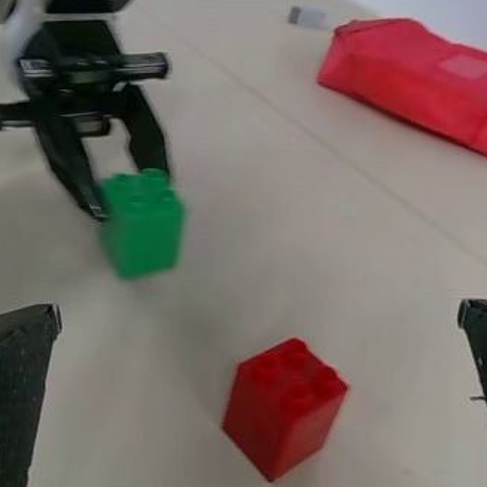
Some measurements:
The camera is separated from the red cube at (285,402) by 206 mm.
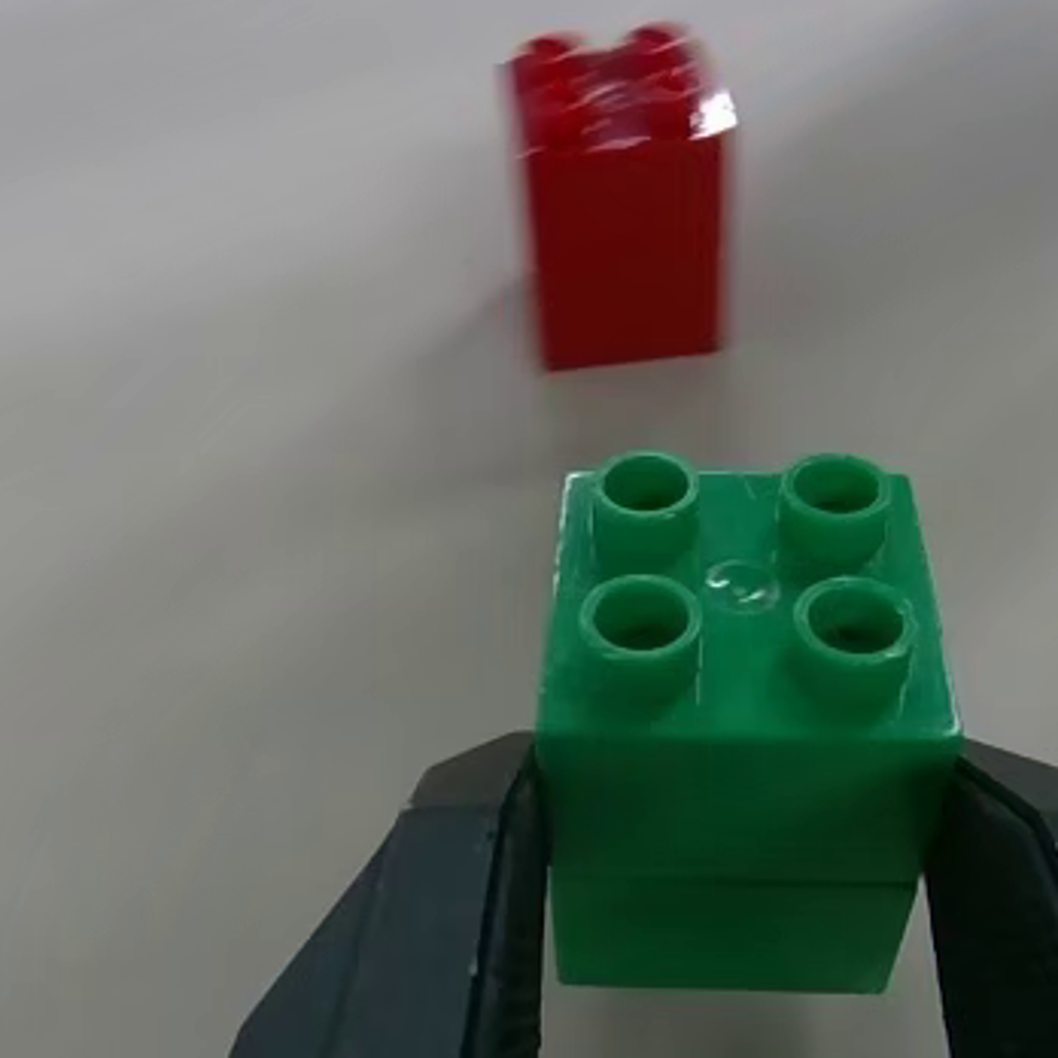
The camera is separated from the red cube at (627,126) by 189 mm.
